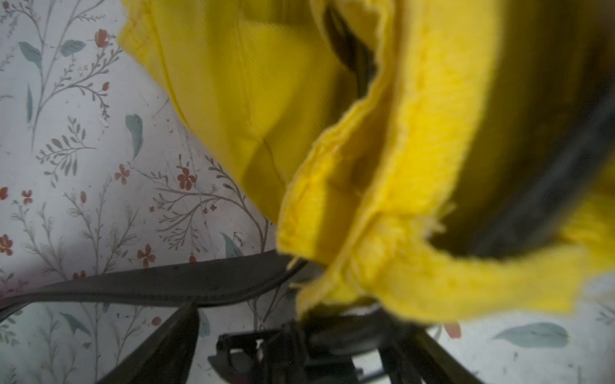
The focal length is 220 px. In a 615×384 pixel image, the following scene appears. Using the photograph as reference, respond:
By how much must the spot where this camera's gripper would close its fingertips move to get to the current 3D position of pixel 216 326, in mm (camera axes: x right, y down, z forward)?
(-48, 30, 40)

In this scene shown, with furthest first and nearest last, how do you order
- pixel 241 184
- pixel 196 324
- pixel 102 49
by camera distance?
pixel 102 49 > pixel 241 184 > pixel 196 324

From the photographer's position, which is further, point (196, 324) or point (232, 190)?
point (232, 190)

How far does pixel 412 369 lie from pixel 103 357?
0.205 metres

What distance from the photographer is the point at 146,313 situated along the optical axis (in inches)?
5.78

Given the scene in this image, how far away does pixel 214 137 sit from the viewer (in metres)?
0.125

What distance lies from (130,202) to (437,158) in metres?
0.175

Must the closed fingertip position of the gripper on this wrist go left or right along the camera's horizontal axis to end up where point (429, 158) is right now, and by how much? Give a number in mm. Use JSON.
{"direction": "right", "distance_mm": 33}

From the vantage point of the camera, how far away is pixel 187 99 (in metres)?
0.127

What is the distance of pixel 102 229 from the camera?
0.153 meters

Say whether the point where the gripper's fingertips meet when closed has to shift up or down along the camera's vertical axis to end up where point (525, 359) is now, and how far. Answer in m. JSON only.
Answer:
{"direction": "down", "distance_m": 0.024}

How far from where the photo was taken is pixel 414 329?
0.216ft

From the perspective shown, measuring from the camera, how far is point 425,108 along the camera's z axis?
0.048m

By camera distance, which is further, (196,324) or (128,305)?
(128,305)

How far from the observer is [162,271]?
139 mm

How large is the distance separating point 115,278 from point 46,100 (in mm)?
136

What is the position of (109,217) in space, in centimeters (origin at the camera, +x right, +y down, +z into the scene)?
(-12.9, 1.8, 15.1)

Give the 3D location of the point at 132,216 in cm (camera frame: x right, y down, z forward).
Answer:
(-10.9, 1.7, 14.7)

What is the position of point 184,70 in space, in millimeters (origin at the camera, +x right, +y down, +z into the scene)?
(-61, -63, 121)

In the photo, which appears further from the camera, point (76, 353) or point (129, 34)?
point (76, 353)

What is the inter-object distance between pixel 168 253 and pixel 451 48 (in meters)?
0.165

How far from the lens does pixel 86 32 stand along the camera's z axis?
0.490 feet

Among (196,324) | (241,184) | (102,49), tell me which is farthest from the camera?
(102,49)

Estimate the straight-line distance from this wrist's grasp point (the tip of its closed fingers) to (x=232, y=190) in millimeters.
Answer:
71

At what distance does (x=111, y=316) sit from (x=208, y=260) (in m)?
0.090

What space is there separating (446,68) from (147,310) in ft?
0.637

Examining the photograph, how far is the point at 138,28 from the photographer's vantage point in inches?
5.26
